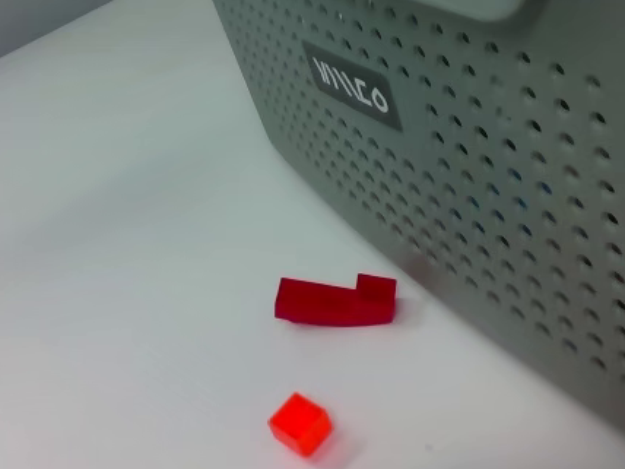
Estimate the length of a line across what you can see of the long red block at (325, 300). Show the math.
Real span ~ 4.8 cm
Edges: (276, 300), (396, 300)
Span in pixels = 396 - 276 = 120 px
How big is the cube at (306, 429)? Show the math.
Real span ~ 1.9 cm
Edges: (282, 405), (321, 444)
Span in pixels = sqrt((321 - 282)**2 + (444 - 405)**2) = 55 px
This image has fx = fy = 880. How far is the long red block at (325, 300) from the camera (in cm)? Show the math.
Distance = focal length * real span / span in pixels = 880 * 4.8 / 120 = 35.2 cm
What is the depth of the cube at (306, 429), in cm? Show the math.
Distance = focal length * real span / span in pixels = 880 * 1.9 / 55 = 30.4 cm
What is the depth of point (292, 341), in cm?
35.9
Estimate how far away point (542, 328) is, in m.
0.283
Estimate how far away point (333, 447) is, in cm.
31.3
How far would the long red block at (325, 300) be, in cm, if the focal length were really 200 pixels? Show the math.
Distance = focal length * real span / span in pixels = 200 * 4.8 / 120 = 8.0 cm
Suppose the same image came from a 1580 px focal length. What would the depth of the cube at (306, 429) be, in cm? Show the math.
Distance = focal length * real span / span in pixels = 1580 * 1.9 / 55 = 54.6 cm
